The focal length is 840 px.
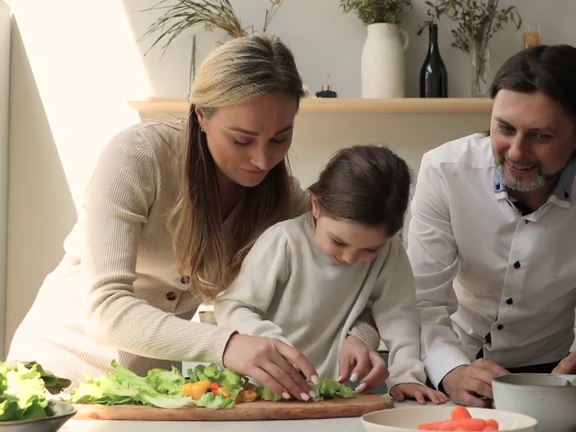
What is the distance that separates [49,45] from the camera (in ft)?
11.1

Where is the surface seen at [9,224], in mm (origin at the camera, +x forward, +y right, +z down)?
(3365, -1101, 35)

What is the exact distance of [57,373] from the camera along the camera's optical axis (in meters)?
1.82

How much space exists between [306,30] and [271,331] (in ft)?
6.44

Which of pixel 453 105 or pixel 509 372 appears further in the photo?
pixel 453 105

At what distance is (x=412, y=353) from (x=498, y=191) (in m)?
0.53

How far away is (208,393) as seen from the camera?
1302mm

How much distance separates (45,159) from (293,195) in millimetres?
1742

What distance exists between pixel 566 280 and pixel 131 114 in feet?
6.34

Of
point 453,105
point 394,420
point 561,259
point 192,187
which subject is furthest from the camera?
point 453,105

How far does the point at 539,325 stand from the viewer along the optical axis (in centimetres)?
212

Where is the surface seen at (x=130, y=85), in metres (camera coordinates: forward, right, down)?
(3.38, -0.63, -0.52)

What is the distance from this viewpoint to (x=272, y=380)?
1.39 m

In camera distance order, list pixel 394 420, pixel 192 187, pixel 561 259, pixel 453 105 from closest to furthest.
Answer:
pixel 394 420 → pixel 192 187 → pixel 561 259 → pixel 453 105

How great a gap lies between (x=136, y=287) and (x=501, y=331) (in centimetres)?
93

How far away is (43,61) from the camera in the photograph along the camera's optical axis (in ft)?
11.1

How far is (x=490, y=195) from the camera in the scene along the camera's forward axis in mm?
2068

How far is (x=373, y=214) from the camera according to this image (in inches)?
67.7

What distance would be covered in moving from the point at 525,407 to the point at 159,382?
1.97 feet

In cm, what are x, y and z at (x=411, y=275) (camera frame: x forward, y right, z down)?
(185, 27, 13)

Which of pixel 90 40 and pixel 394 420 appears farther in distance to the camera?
pixel 90 40

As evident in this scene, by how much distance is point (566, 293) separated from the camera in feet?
6.86

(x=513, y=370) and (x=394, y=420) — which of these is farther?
(x=513, y=370)
